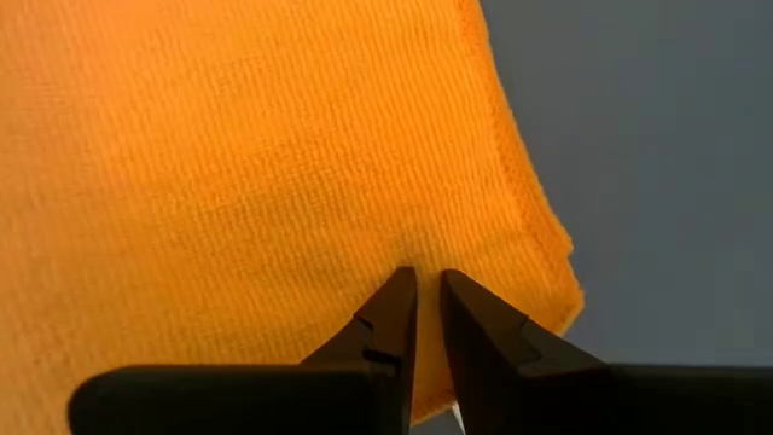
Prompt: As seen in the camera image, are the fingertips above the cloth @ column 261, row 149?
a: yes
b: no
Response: b

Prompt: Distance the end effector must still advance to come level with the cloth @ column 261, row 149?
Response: 0.4 inches

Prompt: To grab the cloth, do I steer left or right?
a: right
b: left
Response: b

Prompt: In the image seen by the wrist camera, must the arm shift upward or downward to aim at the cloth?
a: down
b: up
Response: b

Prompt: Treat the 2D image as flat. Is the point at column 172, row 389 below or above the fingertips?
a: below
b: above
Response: a

